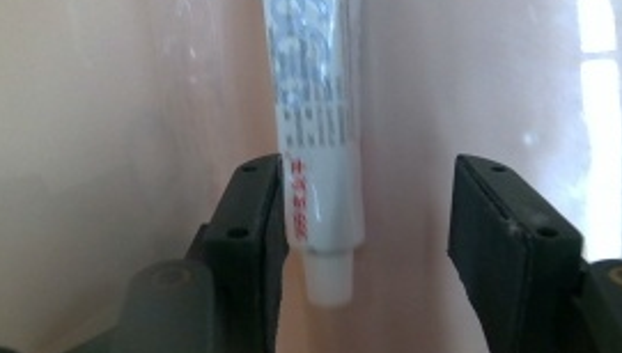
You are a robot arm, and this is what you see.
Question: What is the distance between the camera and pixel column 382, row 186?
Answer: That's 6 inches.

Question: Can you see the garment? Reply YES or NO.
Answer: NO

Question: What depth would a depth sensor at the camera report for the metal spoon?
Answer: I can't find the metal spoon in this picture.

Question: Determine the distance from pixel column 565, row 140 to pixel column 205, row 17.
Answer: Around 4 inches, point to point.

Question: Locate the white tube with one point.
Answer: column 317, row 122

